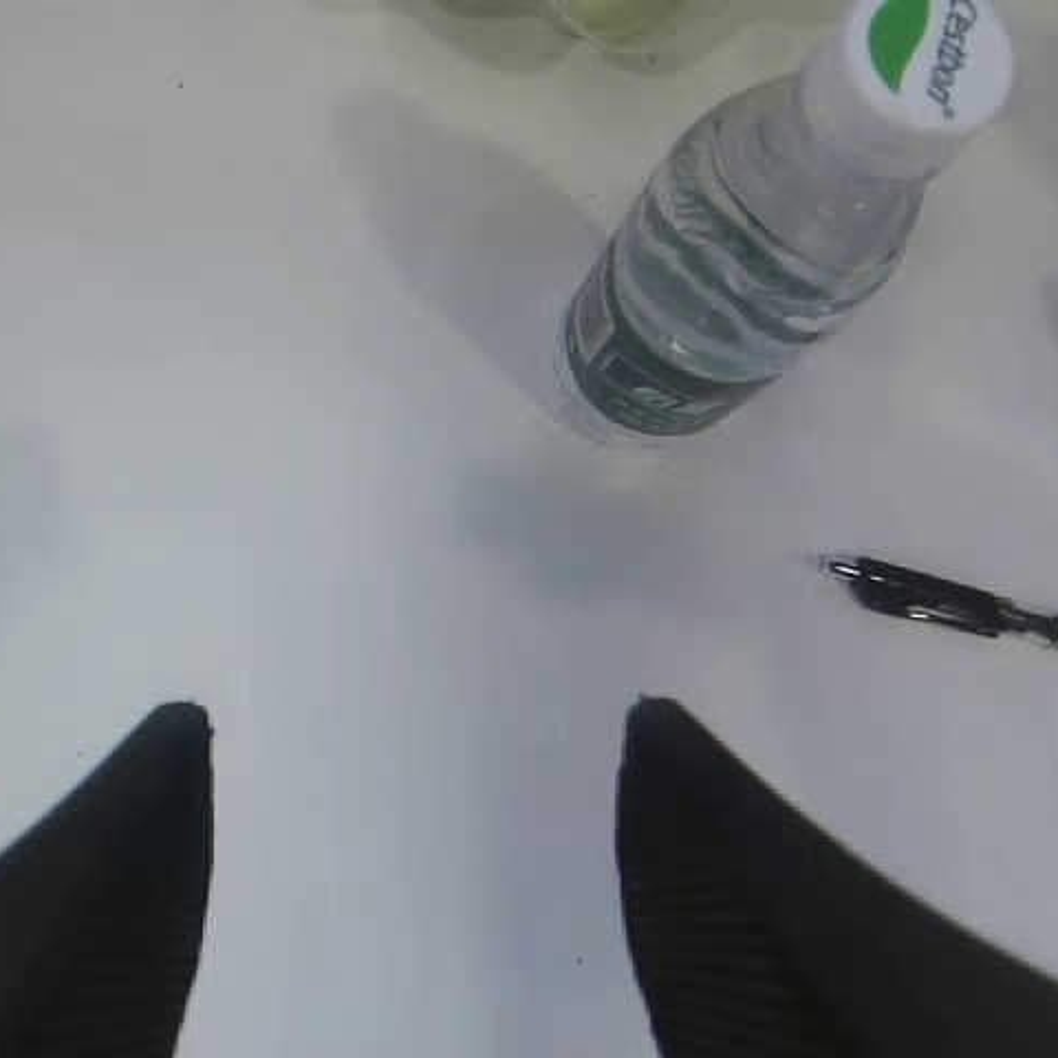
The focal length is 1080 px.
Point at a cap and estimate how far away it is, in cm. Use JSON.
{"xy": [911, 76], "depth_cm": 18.6}
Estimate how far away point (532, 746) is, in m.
0.327
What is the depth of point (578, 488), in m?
0.346
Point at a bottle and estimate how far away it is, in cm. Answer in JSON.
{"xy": [774, 219], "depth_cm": 22.3}
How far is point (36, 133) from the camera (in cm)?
35.4
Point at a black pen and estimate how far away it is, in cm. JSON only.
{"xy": [887, 589], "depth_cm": 34.5}
